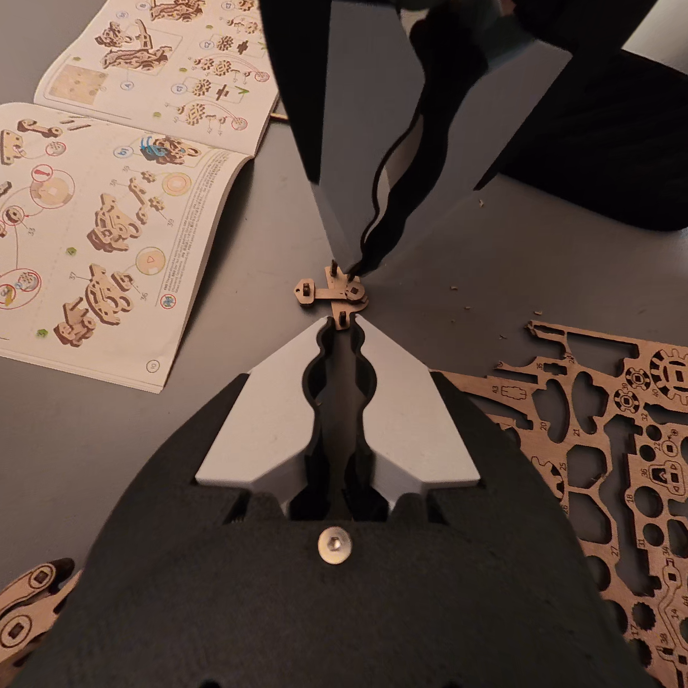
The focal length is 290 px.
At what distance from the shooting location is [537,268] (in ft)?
0.570

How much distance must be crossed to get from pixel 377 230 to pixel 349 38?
0.235ft

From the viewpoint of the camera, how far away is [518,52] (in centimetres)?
7.1

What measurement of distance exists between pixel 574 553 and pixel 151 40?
339 millimetres

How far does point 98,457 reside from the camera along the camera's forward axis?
0.132 meters

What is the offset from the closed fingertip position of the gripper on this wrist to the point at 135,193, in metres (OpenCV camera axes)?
(-0.110, -0.066, 0.001)

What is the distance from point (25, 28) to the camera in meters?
0.197

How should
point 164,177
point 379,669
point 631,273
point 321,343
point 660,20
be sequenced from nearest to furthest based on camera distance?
point 379,669 < point 321,343 < point 164,177 < point 631,273 < point 660,20

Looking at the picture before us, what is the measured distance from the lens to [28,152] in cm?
15.4

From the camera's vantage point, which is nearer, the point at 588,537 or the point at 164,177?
the point at 588,537

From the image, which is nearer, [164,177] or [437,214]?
[437,214]

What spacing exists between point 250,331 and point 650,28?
0.406m

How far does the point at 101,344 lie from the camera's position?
0.143 m

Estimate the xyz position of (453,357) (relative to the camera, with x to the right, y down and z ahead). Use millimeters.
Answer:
(59, 7, 156)

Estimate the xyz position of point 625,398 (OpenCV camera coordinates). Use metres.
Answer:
(0.148, 0.029, 0.152)

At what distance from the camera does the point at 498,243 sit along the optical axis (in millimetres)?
177

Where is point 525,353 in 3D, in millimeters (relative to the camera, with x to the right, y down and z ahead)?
(100, 5, 159)

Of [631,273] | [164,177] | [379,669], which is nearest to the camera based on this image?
[379,669]

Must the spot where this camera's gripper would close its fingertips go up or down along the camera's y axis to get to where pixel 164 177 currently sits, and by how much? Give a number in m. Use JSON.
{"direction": "up", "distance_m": 0.076}

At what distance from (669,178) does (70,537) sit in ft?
1.194

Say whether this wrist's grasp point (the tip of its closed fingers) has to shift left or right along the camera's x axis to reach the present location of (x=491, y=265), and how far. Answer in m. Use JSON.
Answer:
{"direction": "right", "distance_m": 0.089}

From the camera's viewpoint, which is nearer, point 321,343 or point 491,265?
point 321,343

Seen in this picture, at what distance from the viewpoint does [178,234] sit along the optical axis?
15.2 centimetres

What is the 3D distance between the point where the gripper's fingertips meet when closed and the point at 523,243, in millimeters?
124

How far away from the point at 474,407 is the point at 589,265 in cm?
16.1

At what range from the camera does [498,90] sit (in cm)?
7.7

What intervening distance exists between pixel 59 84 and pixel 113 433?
0.224 meters
